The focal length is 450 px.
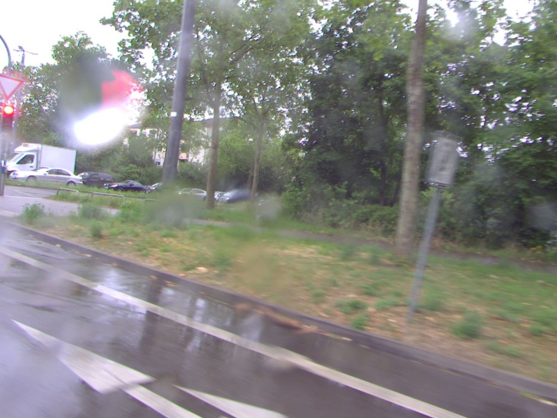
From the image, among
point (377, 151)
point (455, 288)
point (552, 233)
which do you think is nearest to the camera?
point (455, 288)

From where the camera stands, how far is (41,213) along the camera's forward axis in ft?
42.1

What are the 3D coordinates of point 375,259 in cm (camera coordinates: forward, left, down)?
(886, -194, 98)

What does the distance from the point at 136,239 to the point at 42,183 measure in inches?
948

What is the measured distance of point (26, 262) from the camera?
7.97 metres

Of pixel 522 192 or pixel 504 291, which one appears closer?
pixel 504 291

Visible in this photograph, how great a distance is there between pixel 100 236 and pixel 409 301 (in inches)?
277

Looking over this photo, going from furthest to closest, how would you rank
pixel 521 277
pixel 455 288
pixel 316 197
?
pixel 316 197 > pixel 521 277 > pixel 455 288

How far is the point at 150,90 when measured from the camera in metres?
21.8

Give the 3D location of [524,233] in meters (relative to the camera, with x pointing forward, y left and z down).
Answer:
(14.88, -8.54, 0.80)

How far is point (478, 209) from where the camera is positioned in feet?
49.1

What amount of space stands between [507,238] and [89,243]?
43.4 ft

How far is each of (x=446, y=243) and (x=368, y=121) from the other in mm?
10476

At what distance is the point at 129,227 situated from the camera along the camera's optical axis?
11.5 metres

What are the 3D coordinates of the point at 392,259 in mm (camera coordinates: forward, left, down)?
(8800, -2283, 971)

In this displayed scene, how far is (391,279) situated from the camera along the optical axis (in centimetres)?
778

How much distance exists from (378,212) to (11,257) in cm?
1223

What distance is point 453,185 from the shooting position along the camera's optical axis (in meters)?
5.95

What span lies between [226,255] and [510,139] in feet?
36.4

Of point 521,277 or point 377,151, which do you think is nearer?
point 521,277

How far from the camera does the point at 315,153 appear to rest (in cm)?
1946

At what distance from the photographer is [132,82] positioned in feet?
76.3
